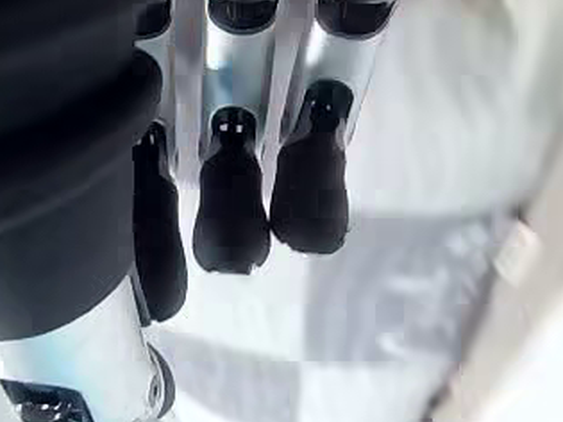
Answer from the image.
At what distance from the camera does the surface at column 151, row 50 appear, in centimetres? Somewhere near 12.6cm.
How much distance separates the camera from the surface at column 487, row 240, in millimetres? Somewhere near 468mm.
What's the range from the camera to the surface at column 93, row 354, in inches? Its depth is about 3.5in.
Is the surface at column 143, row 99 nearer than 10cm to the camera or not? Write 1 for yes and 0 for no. 1
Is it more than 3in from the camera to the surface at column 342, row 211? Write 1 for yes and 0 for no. 1
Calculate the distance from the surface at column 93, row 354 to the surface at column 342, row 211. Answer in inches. Estimated: 2.9in.
